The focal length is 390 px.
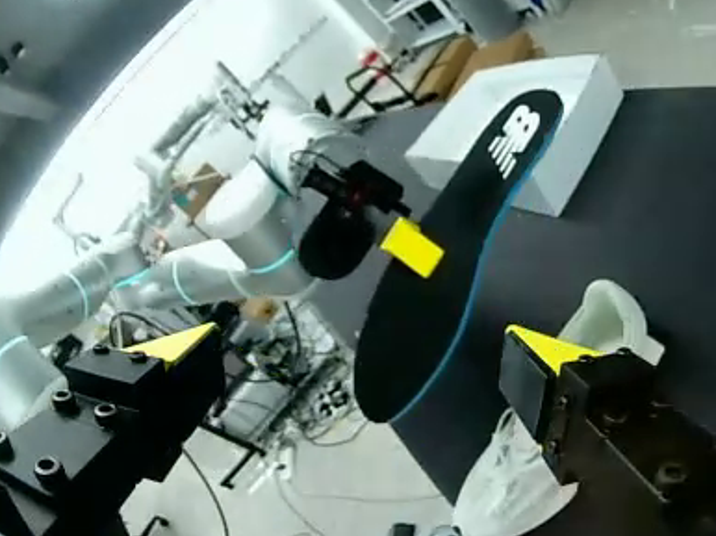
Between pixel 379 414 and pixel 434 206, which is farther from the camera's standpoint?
pixel 434 206

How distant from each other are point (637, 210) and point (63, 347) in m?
5.46

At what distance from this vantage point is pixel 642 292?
37.3 cm

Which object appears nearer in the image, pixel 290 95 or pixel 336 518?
pixel 336 518

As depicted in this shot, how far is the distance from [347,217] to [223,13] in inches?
200.44

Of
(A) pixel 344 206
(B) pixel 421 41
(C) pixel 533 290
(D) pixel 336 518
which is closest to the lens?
(A) pixel 344 206

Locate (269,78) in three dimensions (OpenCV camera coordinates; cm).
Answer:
(-96.7, -199.7, 378.9)

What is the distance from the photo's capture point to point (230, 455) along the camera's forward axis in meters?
2.12

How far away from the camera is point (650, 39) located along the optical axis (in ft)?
5.05

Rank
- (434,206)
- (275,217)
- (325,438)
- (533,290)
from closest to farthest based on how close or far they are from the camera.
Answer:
(434,206)
(275,217)
(533,290)
(325,438)

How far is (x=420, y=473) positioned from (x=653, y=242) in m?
1.20

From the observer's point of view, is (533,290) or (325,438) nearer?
(533,290)

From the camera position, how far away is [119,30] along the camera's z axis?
3.35 m

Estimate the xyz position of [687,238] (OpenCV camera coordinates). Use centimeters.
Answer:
(39.5, -1.3, 35.1)

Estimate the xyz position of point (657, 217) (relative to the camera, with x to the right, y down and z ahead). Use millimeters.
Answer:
(387, -45, 399)

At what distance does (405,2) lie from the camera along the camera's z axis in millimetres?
4092

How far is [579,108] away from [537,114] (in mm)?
371

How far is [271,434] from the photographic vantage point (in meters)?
2.02

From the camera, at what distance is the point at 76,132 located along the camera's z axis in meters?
3.50

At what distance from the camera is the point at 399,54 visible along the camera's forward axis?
4938mm

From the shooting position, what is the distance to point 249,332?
2447mm

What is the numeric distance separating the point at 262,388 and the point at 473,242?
1.90 metres

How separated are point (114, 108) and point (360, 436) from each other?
449.9cm
